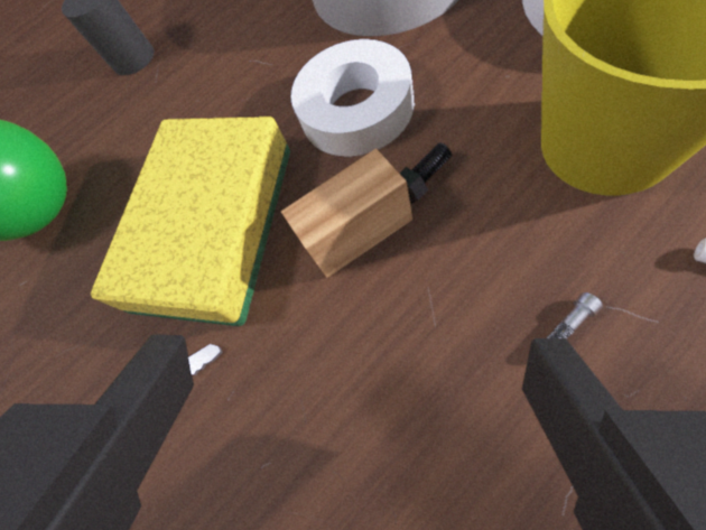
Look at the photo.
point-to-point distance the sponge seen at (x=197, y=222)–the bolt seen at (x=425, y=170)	0.111 m
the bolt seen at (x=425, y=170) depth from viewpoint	0.203 m
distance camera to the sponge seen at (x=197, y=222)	0.199 m
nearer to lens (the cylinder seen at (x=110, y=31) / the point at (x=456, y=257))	The point at (x=456, y=257)
